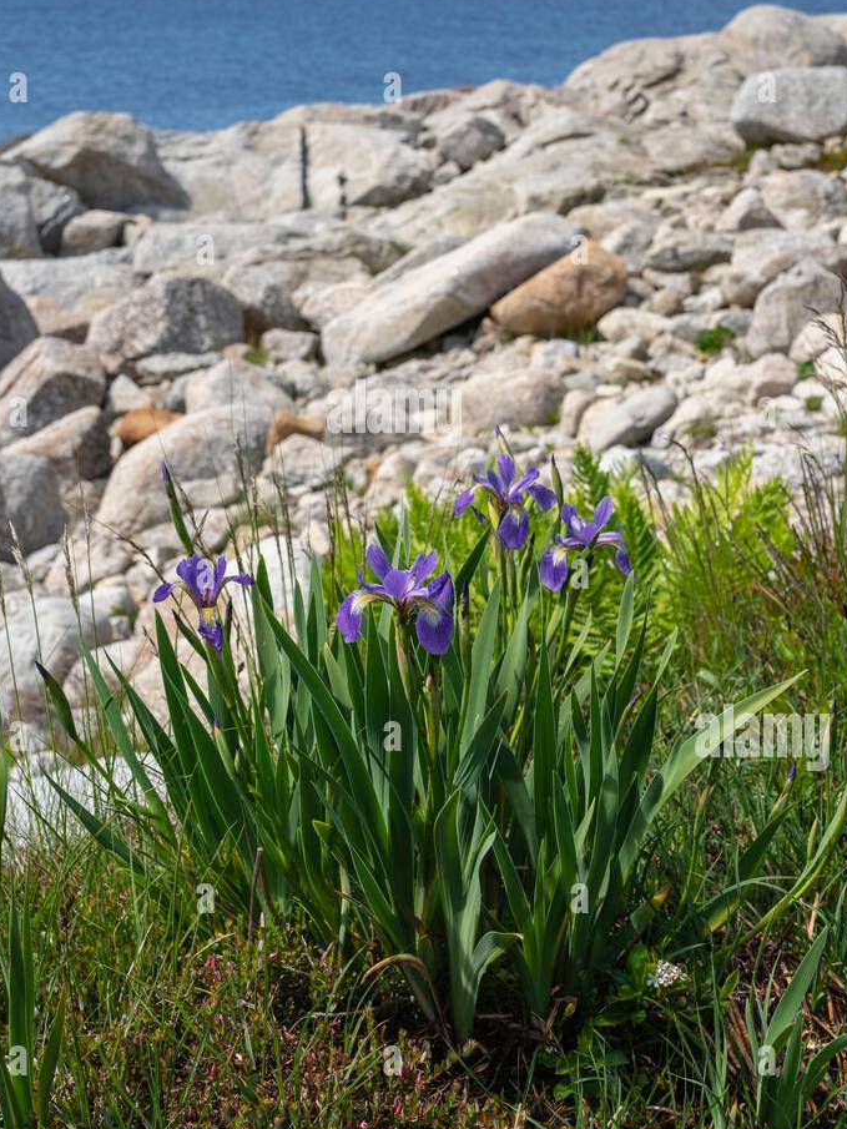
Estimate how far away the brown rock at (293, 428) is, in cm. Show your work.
Opposite edges: (266, 441), (324, 427)
True size ≈ 31.7 cm
Size in the image = sqrt((324 - 266)^2 + (441 - 427)^2) = 60 px
Focal length ≈ 1370 px
Depth = focal length * true size / size in the image = 1370 * 31.7 / 60 = 723.8 cm
